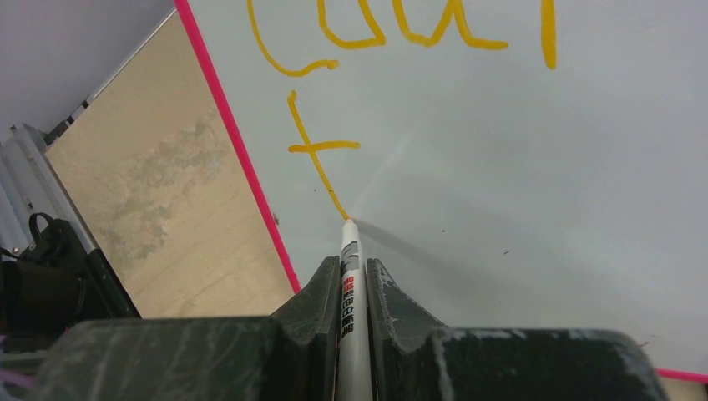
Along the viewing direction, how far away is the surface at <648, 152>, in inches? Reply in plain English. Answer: The z-distance from the camera to the surface at <648, 152> is 5.2 in.
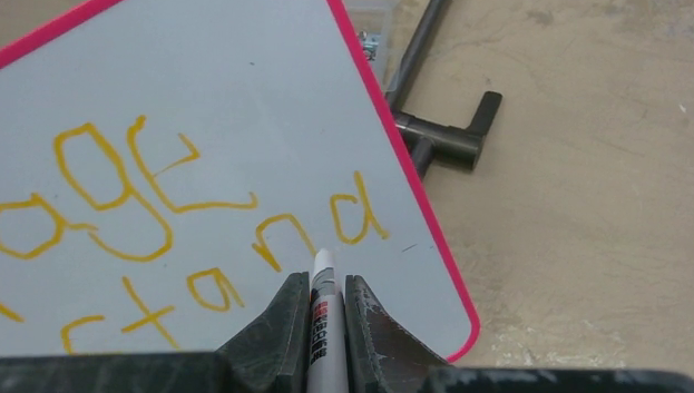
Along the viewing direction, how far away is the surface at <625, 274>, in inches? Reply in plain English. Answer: The z-distance from the camera to the surface at <625, 274> is 13.3 in.
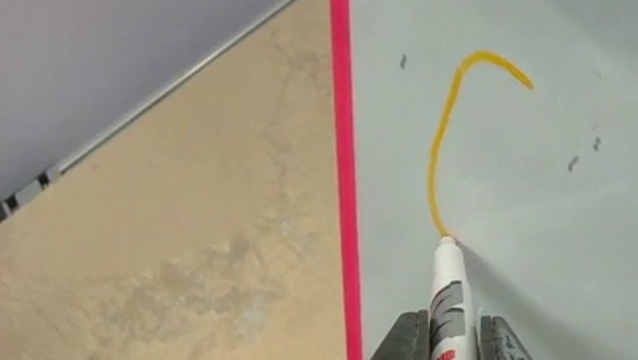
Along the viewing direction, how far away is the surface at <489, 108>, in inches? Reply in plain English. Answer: The z-distance from the camera to the surface at <489, 108> is 6.6 in.
